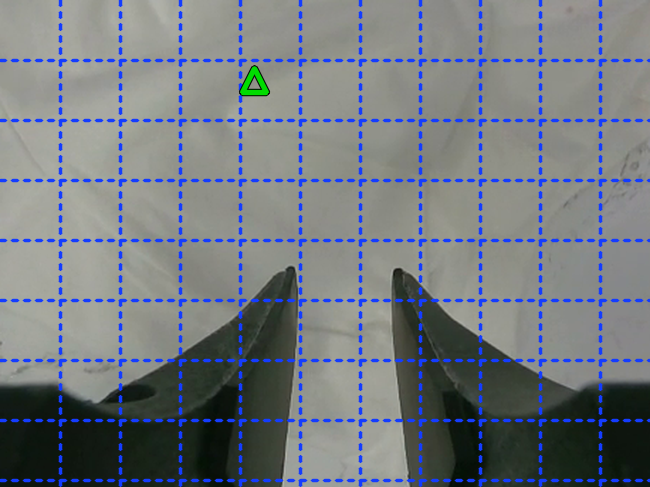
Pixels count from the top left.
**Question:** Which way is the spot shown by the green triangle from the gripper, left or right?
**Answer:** left

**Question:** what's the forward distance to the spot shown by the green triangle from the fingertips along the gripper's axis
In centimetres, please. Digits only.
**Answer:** 10.0

